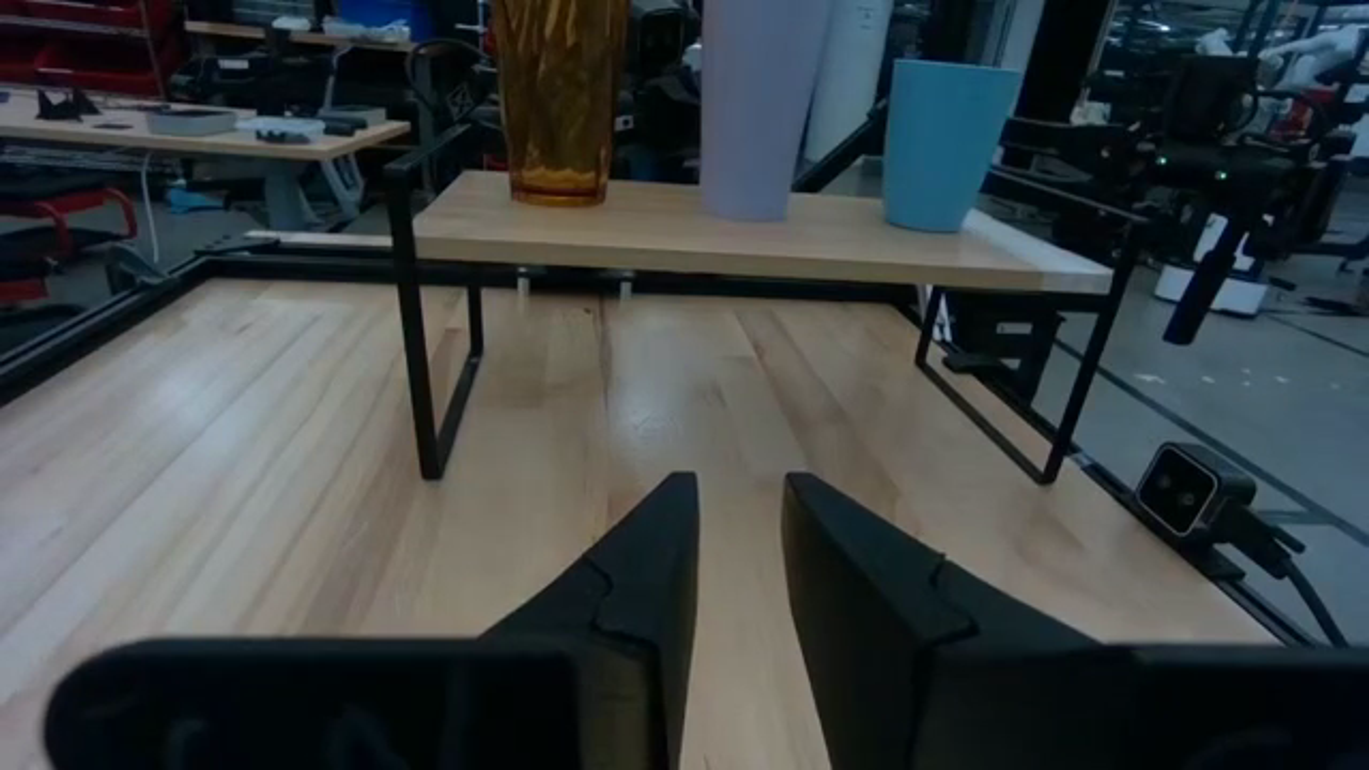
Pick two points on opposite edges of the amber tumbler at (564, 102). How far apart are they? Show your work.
Real size ≈ 7.2 cm
Edge pixels: (501, 102), (614, 102)
Size in pixels = 614 - 501 = 113 px
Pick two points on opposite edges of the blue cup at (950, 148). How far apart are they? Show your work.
Real size ≈ 7.1 cm
Edge pixels: (886, 141), (994, 153)
Size in pixels = √((994 - 886)² + (153 - 141)²) = 109 px
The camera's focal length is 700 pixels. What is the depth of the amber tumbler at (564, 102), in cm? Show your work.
Distance = focal length × real size / size in pixels = 700 × 7.2 / 113 = 44.6 cm
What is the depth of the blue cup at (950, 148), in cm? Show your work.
Distance = focal length × real size / size in pixels = 700 × 7.1 / 109 = 45.6 cm
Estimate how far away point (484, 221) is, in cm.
39.0
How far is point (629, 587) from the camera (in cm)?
6.8
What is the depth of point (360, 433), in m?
0.453
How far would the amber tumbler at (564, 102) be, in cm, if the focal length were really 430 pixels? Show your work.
Distance = focal length × real size / size in pixels = 430 × 7.2 / 113 = 27.4 cm
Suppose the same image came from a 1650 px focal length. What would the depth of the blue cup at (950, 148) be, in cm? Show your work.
Distance = focal length × real size / size in pixels = 1650 × 7.1 / 109 = 107.5 cm
